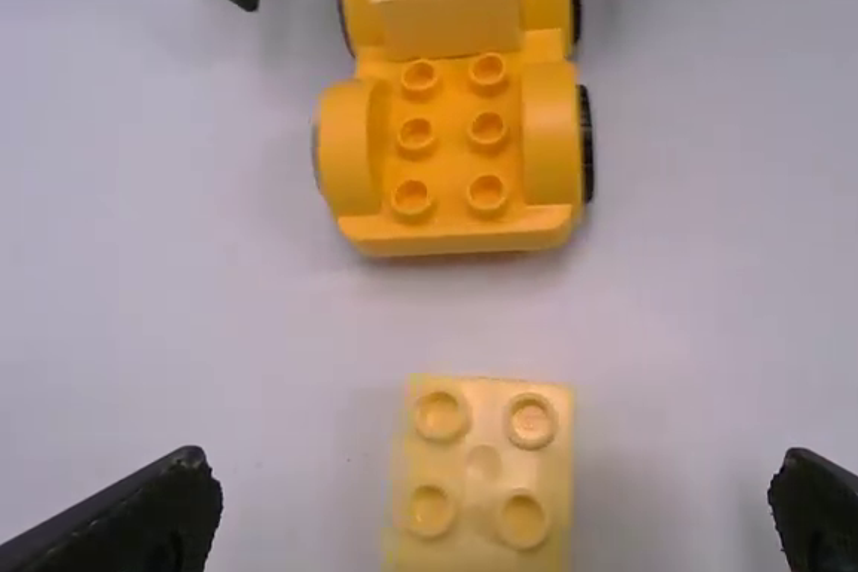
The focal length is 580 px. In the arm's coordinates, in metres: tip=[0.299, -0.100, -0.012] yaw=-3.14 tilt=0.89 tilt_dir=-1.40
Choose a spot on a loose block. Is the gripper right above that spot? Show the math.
Loose block: pixel (484, 505)
Going straight down, the gripper lands at: (500, 484)
Offset right in the image ≈ -0.003 m
Offset up in the image ≈ -0.004 m
Image right, in the arm's axes = (cos(yaw), sin(yaw)) = (cos(-3.14), sin(-3.14)) = (-1.000, -0.002)
Image up, in the arm's axes = (-sin(yaw), cos(yaw)) = (0.002, -1.000)
Move = offset right × image right + offset up × image up = -0.003 × (-1.000, -0.002) + (-0.004) × (0.002, -1.000) = (0.003, 0.004) m
Target = tip + move = (0.299, -0.100) + (0.003, 0.004) = (0.302, -0.096) m
Distance to move = √(0.003² + 0.004²) = 0.005 m
Lined up (within 0.02 m)? 0.005 < 0.02, so yes
